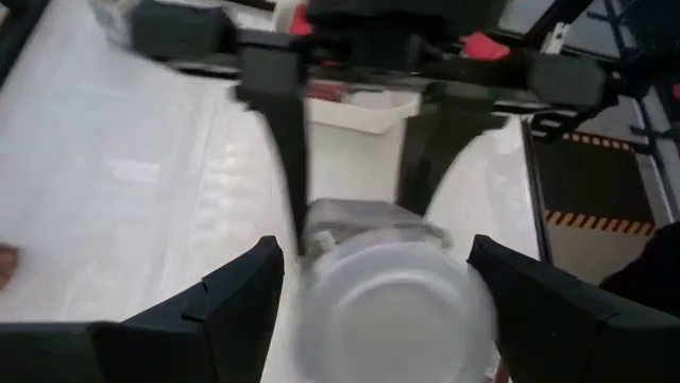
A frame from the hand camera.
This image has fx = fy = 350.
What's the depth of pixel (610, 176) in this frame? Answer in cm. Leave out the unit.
168.1
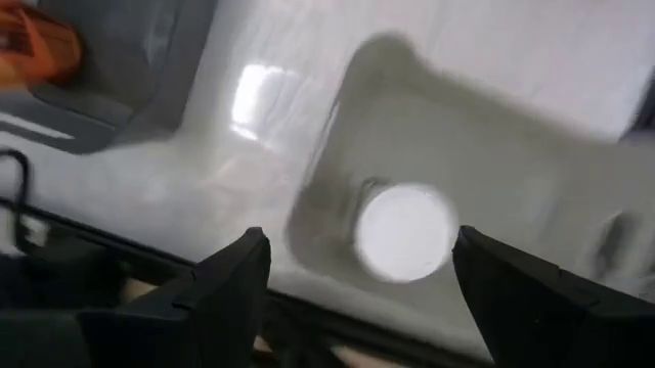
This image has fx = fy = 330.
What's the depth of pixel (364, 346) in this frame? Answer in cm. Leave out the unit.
26.3
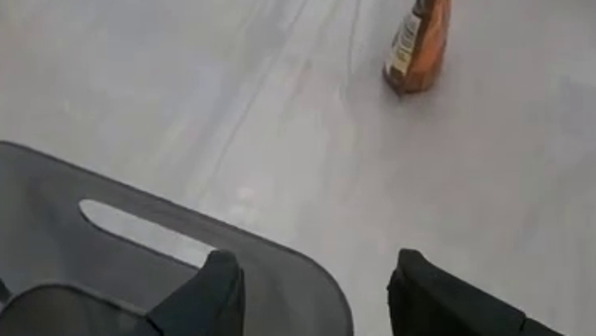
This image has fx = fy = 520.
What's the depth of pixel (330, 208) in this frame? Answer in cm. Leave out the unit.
26.1
